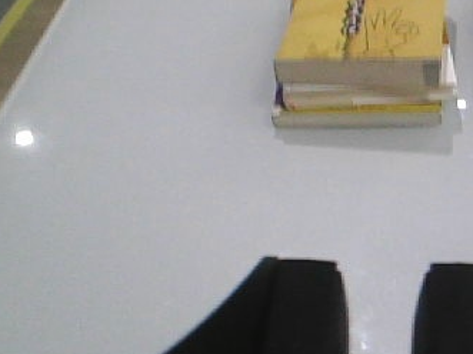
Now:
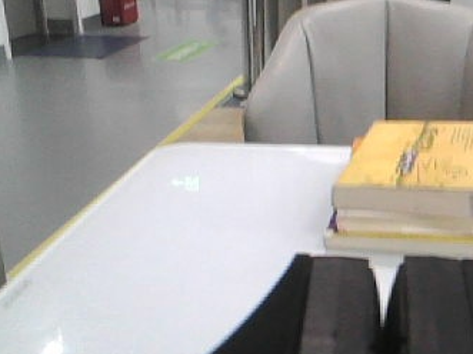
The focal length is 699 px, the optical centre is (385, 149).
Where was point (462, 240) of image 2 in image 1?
[417, 107]
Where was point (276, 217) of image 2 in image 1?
[218, 84]
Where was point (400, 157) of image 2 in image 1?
[346, 11]
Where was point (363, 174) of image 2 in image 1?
[306, 42]
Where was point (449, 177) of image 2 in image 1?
[400, 39]
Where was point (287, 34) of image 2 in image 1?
out of view
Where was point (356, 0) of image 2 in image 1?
out of view
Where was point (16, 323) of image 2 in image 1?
out of view
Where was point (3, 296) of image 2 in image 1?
out of view
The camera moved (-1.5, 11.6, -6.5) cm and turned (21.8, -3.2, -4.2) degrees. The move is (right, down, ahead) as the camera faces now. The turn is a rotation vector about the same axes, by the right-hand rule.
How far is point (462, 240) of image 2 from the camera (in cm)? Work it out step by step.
In image 1: (417, 107)
Lens distortion: small
Without the rotation = (417, 107) rotated by (-21.8, 3.2, 4.2) degrees = (452, 385)
Disparity in y = 385 − 240 = 145 px
Pixels from centre = 385 − 149 = 236 px
Depth = (focal length × move down − pixels from centre × move ahead) / disparity = (699 × 11.6 − 236 × (-6.5)) / 145 = (8108.4 − (-1534)) / 145 = 9642.4 / 145 = 66.5 cm
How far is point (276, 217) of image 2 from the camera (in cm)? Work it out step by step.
In image 1: (218, 84)
Lens distortion: small
Without the rotation = (218, 84) rotated by (-21.8, 3.2, 4.2) degrees = (249, 344)
Disparity in y = 344 − 217 = 127 px
Pixels from centre = 344 − 149 = 195 px
Depth = (focal length × move down − pixels from centre × move ahead) / disparity = (699 × 11.6 − 195 × (-6.5)) / 127 = (8108.4 − (-1267.5)) / 127 = 9375.9 / 127 = 73.8 cm
